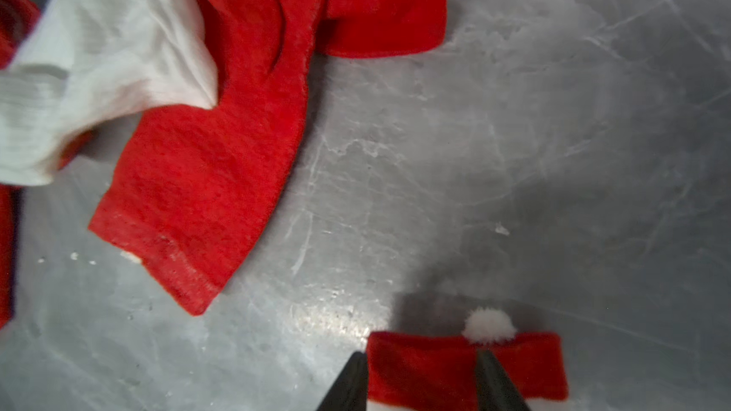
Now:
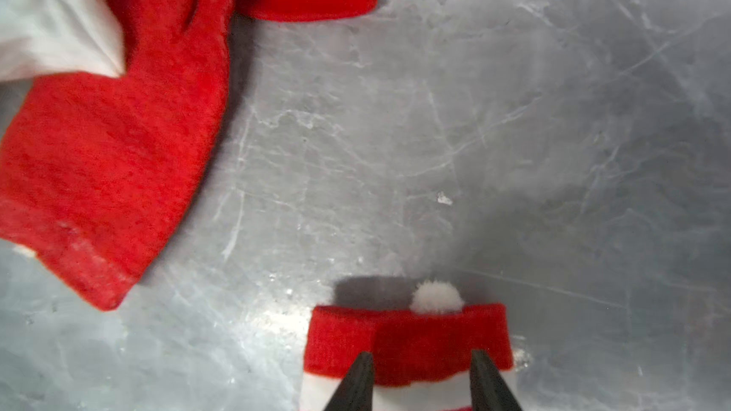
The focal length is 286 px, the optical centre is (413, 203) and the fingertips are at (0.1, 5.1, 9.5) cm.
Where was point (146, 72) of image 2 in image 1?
[234, 105]
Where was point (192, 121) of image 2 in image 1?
[272, 149]
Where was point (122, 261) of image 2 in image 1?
[210, 272]
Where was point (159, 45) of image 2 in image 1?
[248, 82]
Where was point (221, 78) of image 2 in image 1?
[300, 112]
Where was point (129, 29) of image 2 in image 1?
[223, 68]
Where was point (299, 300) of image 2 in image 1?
[359, 317]
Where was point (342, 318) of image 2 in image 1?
[398, 342]
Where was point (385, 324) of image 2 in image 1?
[438, 350]
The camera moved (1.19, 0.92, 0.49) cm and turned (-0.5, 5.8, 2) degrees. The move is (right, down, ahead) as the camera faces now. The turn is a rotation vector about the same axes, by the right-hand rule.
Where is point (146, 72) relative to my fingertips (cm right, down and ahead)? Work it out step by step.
Match in image 1: (234, 105)
Lens distortion: small
Corrected for the turn = (234, 105) rotated by (0.5, -5.8, -2) degrees = (186, 102)
Disparity in x = 186 - 146 = 40 px
Pixels from centre = 186 - 413 = -227 px
Depth = (focal length * move right - pixels from centre * move ahead) / disparity = (286 * 1.19 - (-227) * 0.49) / 40 = (340.34 - (-111.23)) / 40 = 451.57 / 40 = 11.3 cm
Right of the camera: about -10.6 cm
Down from the camera: about -4.8 cm
Offset = (right, down, depth) - fingertips = (-10.6, -4.8, 11.3) - (0.1, 5.1, 9.5) = (-10.7, -9.9, 1.8) cm
Between the fingers? no
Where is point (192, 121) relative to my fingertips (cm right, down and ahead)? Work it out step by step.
Match in image 1: (272, 149)
Lens distortion: small
Corrected for the turn = (272, 149) rotated by (0.5, -5.8, -2) degrees = (232, 149)
Disparity in x = 232 - 192 = 40 px
Pixels from centre = 232 - 413 = -181 px
Depth = (focal length * move right - pixels from centre * move ahead) / disparity = (286 * 1.19 - (-181) * 0.49) / 40 = (340.34 - (-88.69)) / 40 = 429.03 / 40 = 10.7 cm
Right of the camera: about -8.3 cm
Down from the camera: about -2.9 cm
Offset = (right, down, depth) - fingertips = (-8.3, -2.9, 10.7) - (0.1, 5.1, 9.5) = (-8.4, -8.0, 1.2) cm
Between the fingers? no
